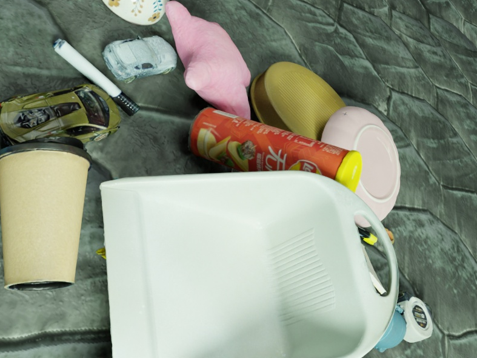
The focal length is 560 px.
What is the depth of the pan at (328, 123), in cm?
91.6
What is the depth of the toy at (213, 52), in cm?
81.0
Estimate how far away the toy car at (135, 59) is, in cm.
75.5
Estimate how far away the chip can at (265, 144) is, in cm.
69.8
